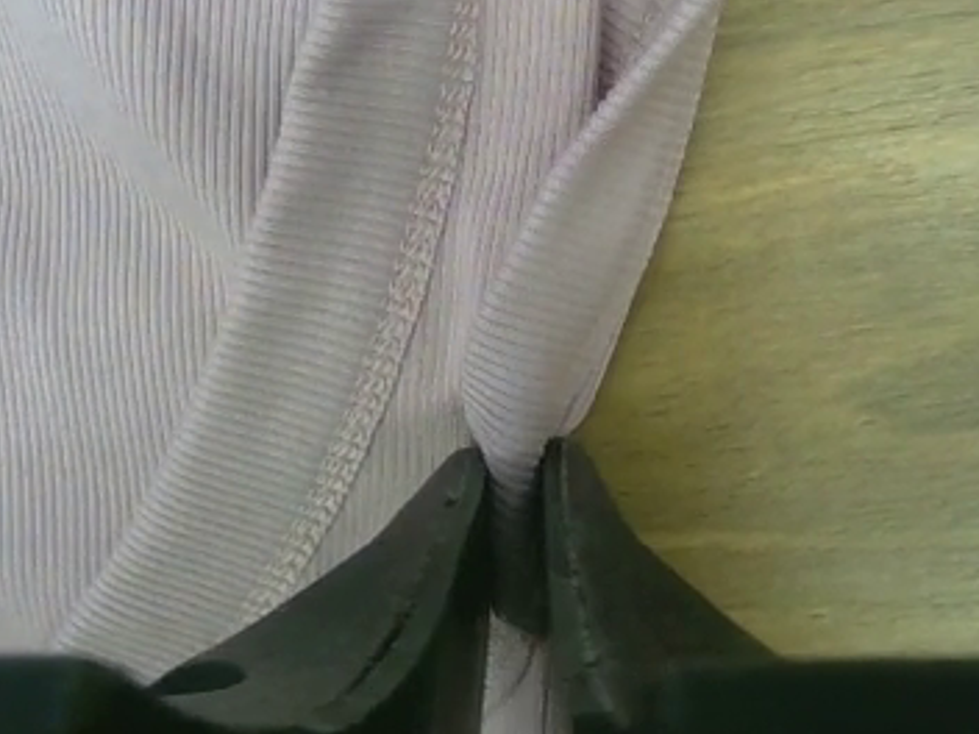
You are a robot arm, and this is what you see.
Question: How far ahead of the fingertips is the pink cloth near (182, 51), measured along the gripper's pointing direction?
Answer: 4.2 centimetres

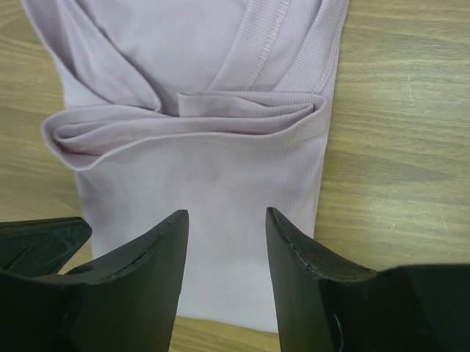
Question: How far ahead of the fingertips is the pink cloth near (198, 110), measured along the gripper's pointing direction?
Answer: 8.7 centimetres

